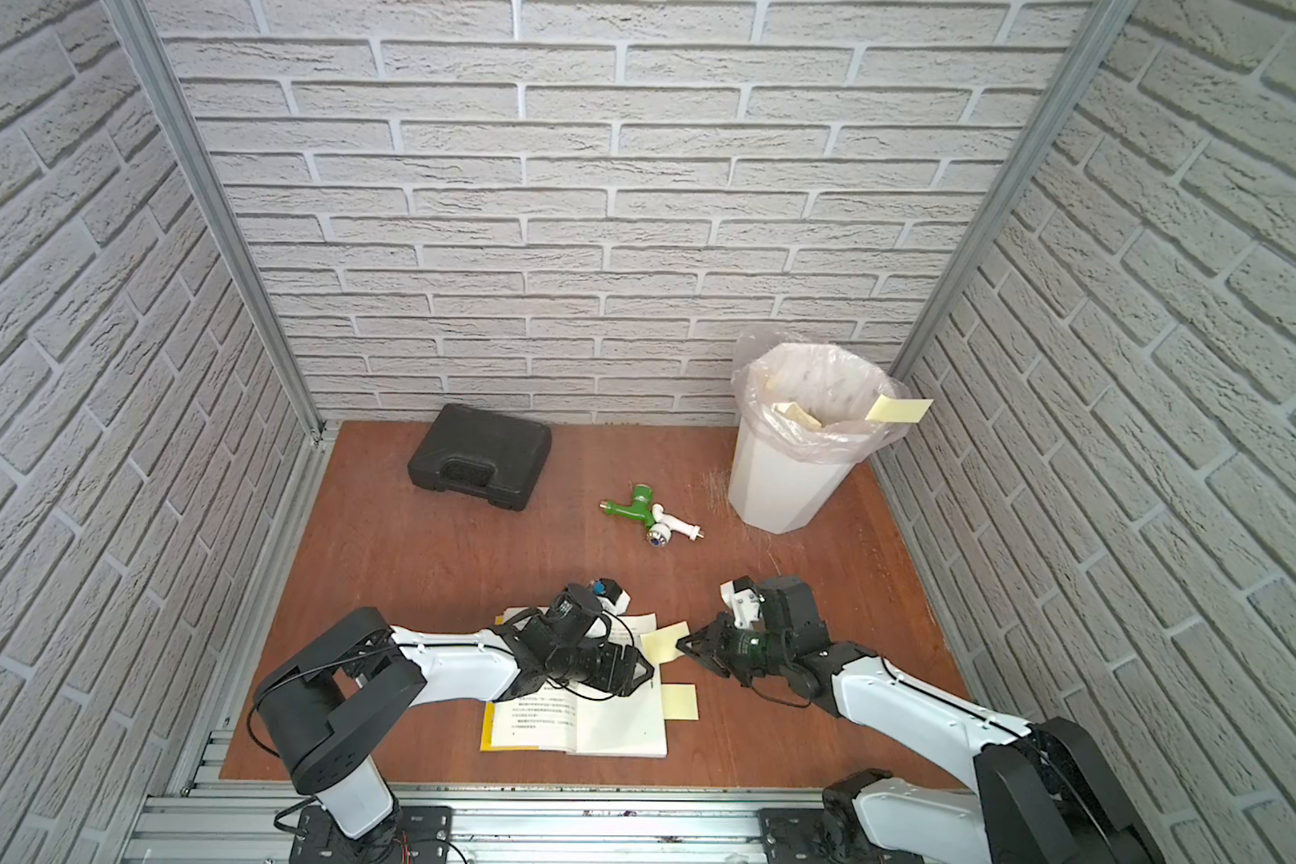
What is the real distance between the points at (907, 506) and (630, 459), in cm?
54.6
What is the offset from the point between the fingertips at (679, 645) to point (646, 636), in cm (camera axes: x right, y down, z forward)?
-4.5, -0.7, 2.8
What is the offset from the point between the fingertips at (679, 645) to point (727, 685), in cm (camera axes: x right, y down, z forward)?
7.7, 6.6, 1.6
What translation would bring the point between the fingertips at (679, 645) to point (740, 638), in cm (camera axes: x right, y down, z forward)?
6.3, -3.6, -9.5
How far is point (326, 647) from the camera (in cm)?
49.3
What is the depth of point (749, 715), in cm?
86.2
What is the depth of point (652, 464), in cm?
117.1
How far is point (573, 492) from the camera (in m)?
1.124
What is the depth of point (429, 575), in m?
1.002
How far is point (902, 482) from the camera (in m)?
1.148
